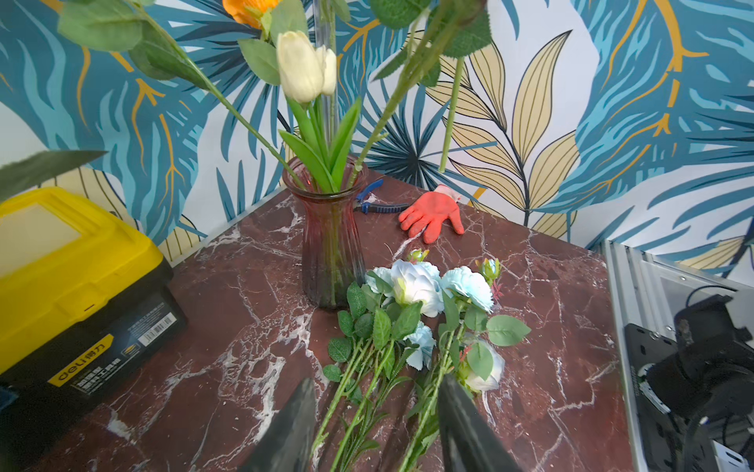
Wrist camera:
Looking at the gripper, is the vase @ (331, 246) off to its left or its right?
left
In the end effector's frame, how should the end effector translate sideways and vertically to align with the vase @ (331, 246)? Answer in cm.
left 6.0, then down 8.3
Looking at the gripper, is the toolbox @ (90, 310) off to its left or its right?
left
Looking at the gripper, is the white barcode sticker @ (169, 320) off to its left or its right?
left
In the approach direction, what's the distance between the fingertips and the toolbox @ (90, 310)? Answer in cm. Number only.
13.9
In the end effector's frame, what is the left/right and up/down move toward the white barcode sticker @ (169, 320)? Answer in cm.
left 28.2, then down 17.0
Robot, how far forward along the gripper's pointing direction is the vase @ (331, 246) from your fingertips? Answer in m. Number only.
0.244
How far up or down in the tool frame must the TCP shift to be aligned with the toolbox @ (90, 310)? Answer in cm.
down 9.2
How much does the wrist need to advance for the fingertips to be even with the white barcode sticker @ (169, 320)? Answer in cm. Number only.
20.9
